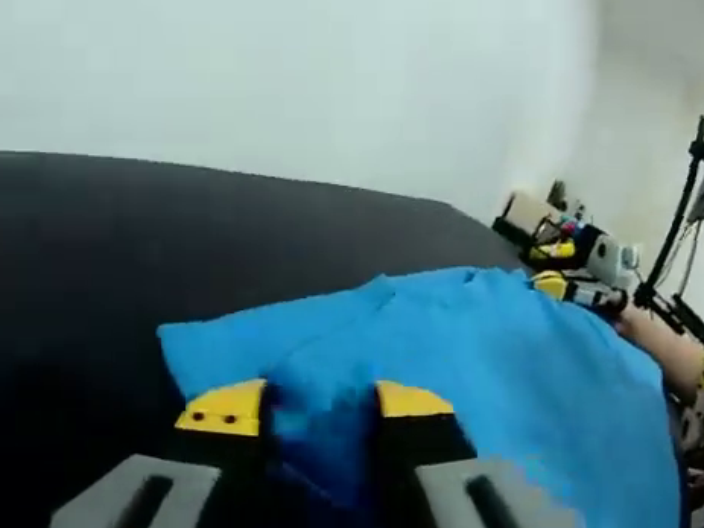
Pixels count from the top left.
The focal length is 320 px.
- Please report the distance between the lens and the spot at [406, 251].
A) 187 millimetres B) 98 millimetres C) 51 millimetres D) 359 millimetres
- D) 359 millimetres
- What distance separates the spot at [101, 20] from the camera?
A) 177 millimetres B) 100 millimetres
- A) 177 millimetres
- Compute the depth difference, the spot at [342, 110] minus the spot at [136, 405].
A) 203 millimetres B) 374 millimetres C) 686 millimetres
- B) 374 millimetres
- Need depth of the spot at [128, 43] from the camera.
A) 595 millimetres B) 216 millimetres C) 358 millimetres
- B) 216 millimetres
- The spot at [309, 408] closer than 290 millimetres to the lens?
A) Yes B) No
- A) Yes
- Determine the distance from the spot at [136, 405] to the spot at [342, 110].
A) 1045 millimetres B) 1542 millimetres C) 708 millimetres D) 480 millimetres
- D) 480 millimetres
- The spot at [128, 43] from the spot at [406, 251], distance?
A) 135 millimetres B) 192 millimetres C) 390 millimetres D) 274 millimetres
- C) 390 millimetres
